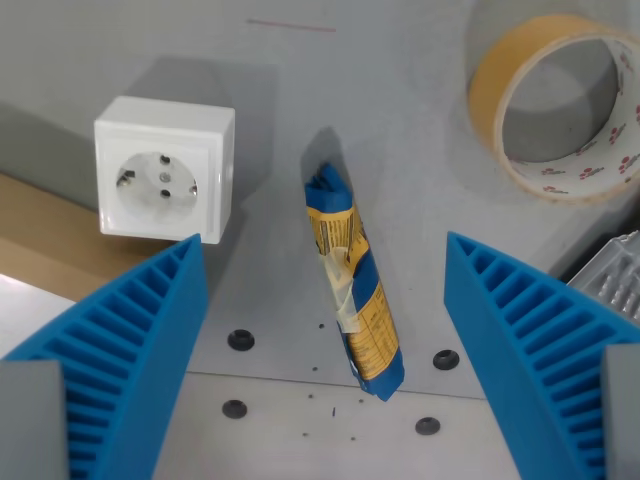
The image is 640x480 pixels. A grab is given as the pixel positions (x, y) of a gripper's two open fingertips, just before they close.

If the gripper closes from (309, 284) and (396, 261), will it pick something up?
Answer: Yes

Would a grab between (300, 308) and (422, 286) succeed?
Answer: Yes

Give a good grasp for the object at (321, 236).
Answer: [[314, 290], [395, 269]]

